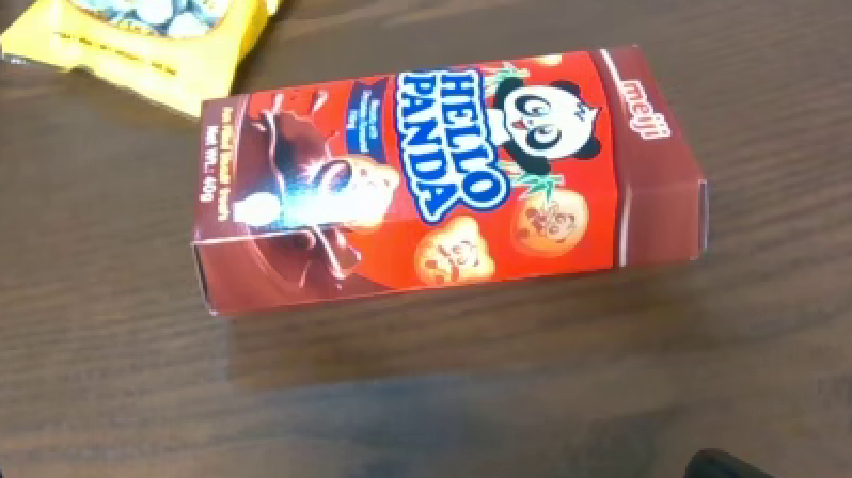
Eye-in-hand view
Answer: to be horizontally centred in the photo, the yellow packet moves right.
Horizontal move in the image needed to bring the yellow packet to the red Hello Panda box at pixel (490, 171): right.
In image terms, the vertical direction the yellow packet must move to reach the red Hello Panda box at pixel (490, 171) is down.
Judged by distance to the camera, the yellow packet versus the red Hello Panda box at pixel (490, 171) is farther.
